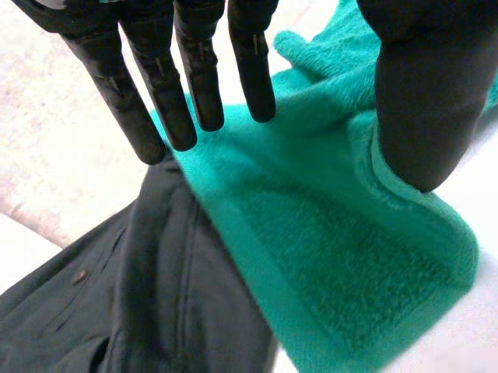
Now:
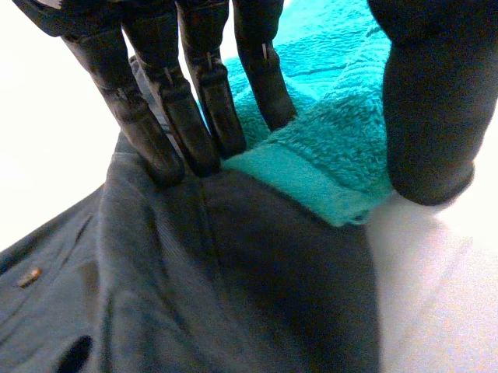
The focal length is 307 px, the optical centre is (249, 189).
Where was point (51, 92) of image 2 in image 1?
[99, 107]
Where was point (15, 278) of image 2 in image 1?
[70, 275]
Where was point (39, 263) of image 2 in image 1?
[86, 264]
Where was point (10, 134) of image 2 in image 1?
[66, 142]
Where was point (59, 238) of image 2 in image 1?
[100, 245]
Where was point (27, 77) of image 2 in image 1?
[80, 95]
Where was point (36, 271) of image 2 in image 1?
[84, 272]
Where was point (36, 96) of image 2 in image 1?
[86, 111]
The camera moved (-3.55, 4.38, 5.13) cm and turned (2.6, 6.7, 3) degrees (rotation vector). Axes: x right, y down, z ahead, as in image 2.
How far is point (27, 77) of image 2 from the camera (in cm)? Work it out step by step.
Same point in image 1: (80, 95)
Lens distortion: small
With the camera's turn undone = (80, 95) rotated by (-2.6, -6.7, -3) degrees = (28, 114)
Shift in y = 114 − 77 = 37 px
Pixels from centre = 114 − 189 = -75 px
Depth = (focal length × move down − pixels from centre × move ahead) / shift = (307 × 4.38 − (-75) × 5.13) / 37 = (1344.66 − (-384.75)) / 37 = 1729.41 / 37 = 46.7 cm
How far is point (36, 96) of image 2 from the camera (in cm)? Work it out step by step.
Same point in image 1: (86, 111)
Lens distortion: small
With the camera's turn undone = (86, 111) rotated by (-2.6, -6.7, -3) degrees = (35, 131)
Shift in y = 131 − 96 = 35 px
Pixels from centre = 131 − 189 = -58 px
Depth = (focal length × move down − pixels from centre × move ahead) / shift = (307 × 4.38 − (-58) × 5.13) / 35 = (1344.66 − (-297.54)) / 35 = 1642.2 / 35 = 46.9 cm
